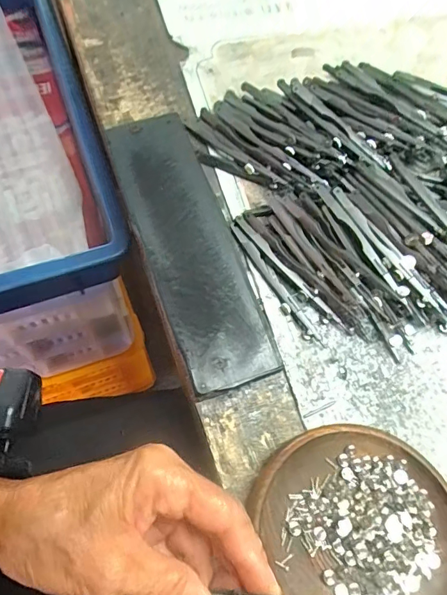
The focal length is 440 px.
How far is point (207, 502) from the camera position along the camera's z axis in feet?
0.607

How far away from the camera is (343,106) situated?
0.339m

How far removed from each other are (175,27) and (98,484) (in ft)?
1.220

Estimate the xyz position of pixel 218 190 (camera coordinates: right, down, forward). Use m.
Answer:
(-0.004, -0.081, 0.330)

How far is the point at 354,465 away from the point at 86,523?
0.154m

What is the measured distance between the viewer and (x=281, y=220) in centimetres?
31.3

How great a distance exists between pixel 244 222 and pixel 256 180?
0.037 m

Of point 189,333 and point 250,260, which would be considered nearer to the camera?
point 189,333

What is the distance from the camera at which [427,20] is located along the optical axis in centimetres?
43.2

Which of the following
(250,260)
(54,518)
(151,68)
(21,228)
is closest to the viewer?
(54,518)

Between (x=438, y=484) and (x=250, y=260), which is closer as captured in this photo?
(x=438, y=484)

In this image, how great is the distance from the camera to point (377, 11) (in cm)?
42.7

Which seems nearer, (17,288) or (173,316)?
(173,316)

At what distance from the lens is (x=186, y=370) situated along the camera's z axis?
0.876 feet

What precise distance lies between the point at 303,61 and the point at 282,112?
0.092 meters

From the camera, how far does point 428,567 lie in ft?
0.767

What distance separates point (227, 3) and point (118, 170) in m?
0.214

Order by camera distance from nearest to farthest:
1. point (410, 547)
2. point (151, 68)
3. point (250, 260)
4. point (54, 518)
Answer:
point (54, 518), point (410, 547), point (250, 260), point (151, 68)

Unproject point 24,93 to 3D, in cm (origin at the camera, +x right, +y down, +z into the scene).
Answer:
(-22.1, -22.6, 47.6)

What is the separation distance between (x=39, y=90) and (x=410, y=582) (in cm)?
54.4

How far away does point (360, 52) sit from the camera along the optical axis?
0.401 meters

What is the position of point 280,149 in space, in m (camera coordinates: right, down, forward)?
(0.042, -0.109, 0.327)

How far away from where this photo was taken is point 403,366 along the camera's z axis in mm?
290
